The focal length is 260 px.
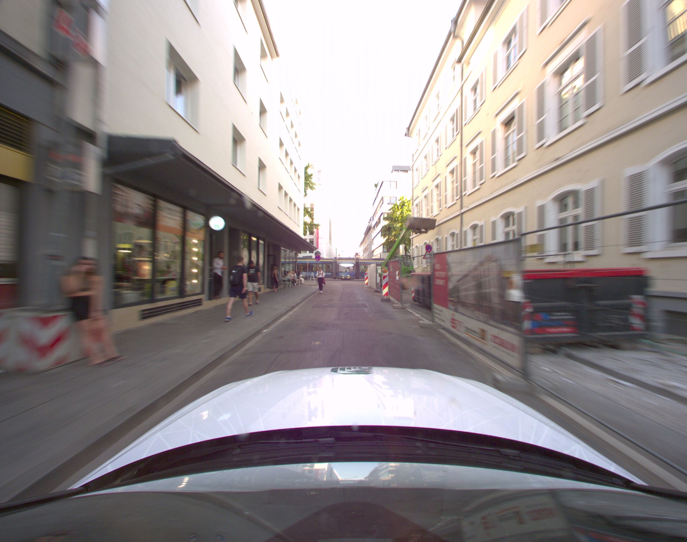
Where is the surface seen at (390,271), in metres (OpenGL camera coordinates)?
(2.17, -0.12, -13.16)

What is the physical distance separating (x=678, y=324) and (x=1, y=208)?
40.6 feet

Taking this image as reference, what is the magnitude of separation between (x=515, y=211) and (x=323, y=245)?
4108 cm

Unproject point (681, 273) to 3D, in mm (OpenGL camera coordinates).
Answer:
(6782, -81, -5237)

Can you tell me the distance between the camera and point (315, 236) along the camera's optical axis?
1959 inches

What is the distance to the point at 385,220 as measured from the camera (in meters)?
46.1

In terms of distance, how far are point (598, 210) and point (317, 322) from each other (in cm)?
816

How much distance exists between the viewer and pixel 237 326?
20.9 feet

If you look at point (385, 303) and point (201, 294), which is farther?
point (385, 303)

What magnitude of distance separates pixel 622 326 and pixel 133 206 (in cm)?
1033

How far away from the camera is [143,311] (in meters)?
6.29

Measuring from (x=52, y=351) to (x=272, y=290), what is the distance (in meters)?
12.7

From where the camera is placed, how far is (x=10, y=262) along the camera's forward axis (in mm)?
3743

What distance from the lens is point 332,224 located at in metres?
76.1

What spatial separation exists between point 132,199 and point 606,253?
11.7m

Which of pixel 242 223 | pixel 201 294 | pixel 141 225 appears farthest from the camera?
pixel 242 223

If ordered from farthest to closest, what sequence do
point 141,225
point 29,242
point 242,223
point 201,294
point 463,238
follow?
point 463,238
point 242,223
point 201,294
point 141,225
point 29,242

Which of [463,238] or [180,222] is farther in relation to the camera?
[463,238]

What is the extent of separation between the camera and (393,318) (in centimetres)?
804

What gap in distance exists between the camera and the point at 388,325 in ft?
22.6

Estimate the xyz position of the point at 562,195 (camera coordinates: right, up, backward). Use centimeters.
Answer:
(690, 235, -830)

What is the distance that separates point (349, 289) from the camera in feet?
64.2
